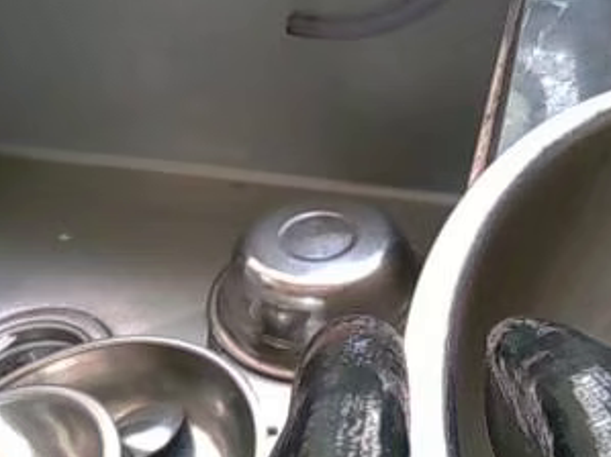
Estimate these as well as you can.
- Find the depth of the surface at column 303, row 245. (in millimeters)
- Its depth is about 495 mm.
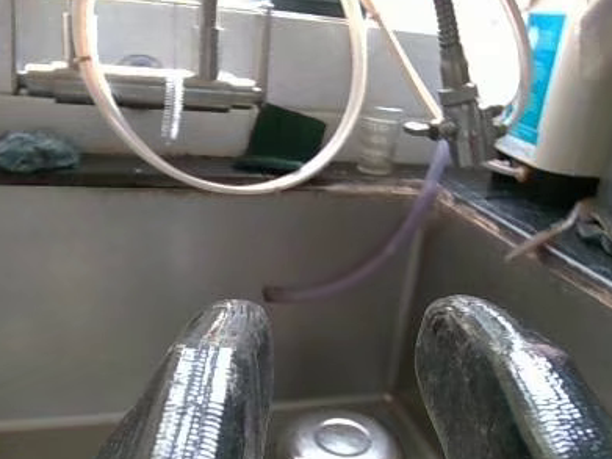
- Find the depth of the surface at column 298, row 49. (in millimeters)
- Its depth is about 551 mm.
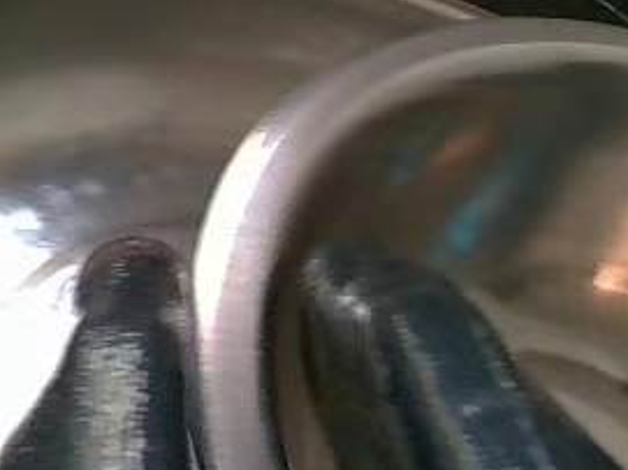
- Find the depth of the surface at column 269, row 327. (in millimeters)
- Its depth is about 95 mm.
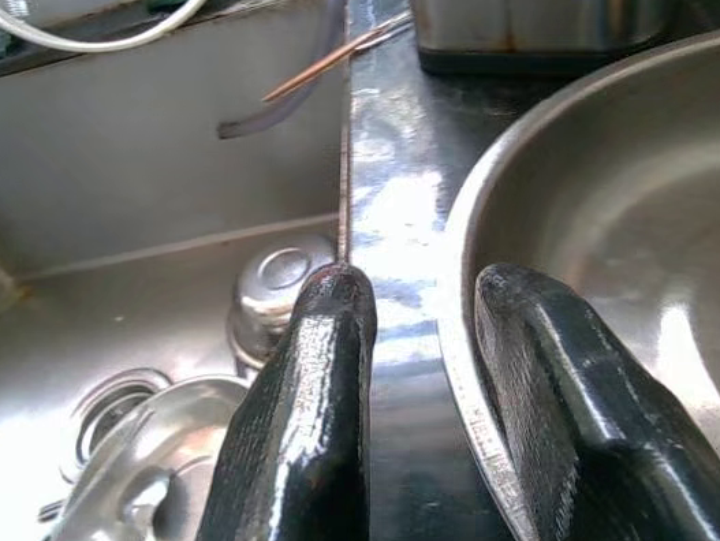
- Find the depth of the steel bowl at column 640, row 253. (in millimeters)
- Its depth is about 160 mm.
